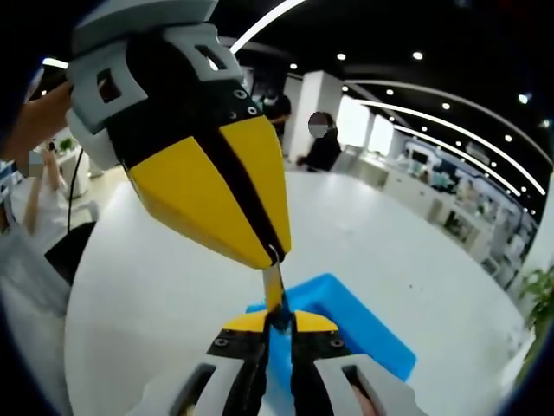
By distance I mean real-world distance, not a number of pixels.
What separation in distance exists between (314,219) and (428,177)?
359.4 cm

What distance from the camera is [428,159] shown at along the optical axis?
8.663ft

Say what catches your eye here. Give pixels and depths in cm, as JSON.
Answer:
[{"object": "container", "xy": [363, 333], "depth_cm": 18.0}]

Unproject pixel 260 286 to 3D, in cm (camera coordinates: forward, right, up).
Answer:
(26.4, -2.9, -10.0)

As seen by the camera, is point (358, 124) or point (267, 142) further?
point (358, 124)

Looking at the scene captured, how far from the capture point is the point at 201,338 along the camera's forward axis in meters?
0.171

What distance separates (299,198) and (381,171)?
6.943ft

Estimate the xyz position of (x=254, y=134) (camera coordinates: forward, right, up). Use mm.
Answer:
(63, -9, 32)

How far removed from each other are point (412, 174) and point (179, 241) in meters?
3.838

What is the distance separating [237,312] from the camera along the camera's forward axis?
0.711ft

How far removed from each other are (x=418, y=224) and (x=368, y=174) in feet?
6.288

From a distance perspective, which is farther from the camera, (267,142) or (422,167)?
(422,167)

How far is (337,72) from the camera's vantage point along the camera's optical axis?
2.604 meters

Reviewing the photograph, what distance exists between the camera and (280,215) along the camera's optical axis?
0.221 feet

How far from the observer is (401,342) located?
13.8 centimetres

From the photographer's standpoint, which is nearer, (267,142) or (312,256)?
(267,142)

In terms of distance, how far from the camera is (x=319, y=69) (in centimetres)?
247.5

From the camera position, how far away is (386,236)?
0.478 meters
